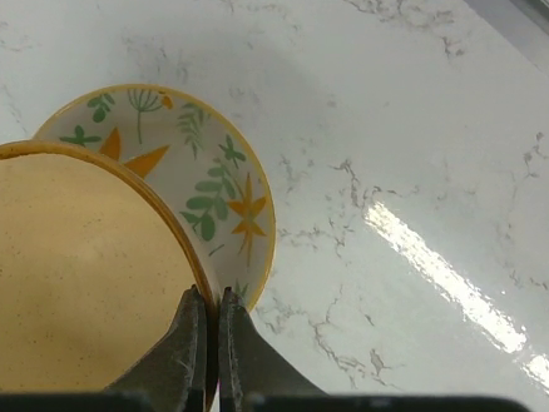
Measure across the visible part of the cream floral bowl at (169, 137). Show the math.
Physical size ≈ 9.9 cm
Edges: (88, 94), (274, 242)
Apparent size = √((274 - 88)² + (242 - 94)²) = 238 px
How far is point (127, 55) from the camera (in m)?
0.255
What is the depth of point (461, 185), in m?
0.226
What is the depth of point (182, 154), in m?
0.238
